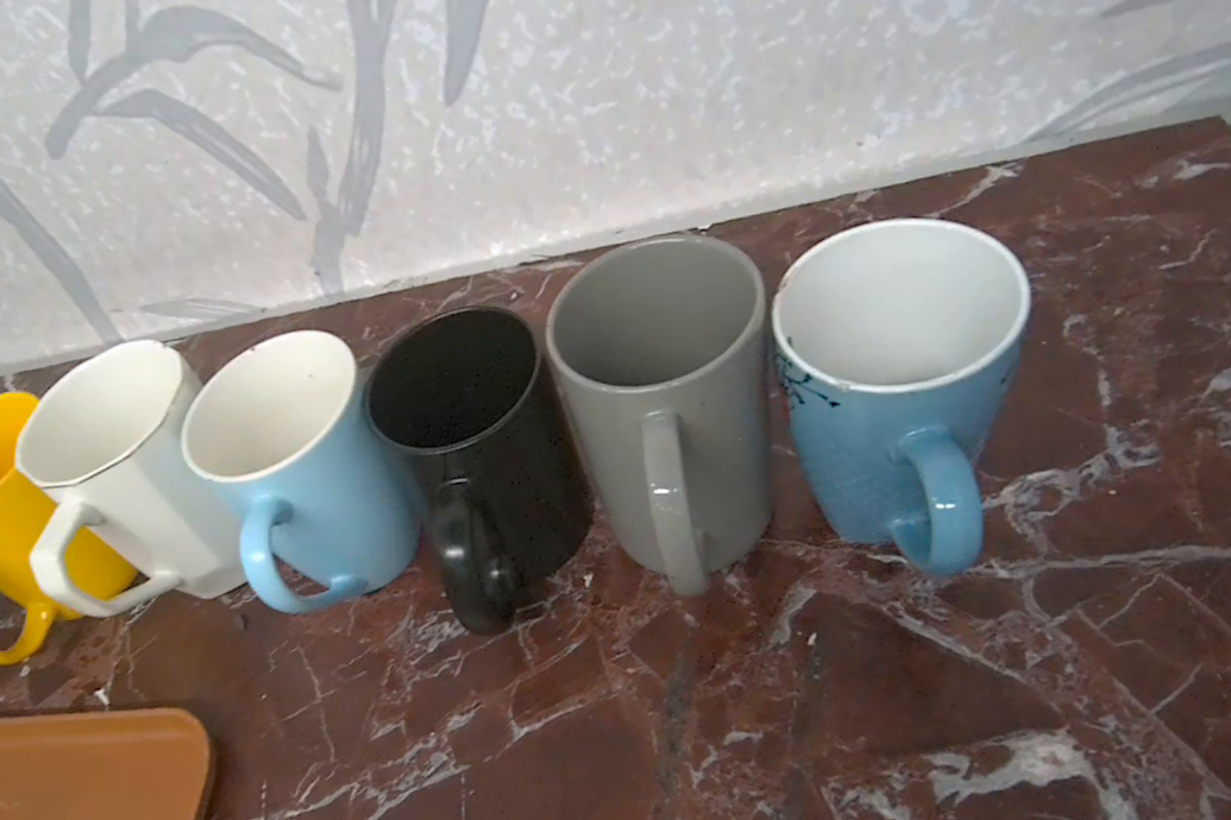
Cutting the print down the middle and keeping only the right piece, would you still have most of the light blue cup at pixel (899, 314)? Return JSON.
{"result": "yes"}
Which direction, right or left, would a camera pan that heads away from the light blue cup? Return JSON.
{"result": "left"}
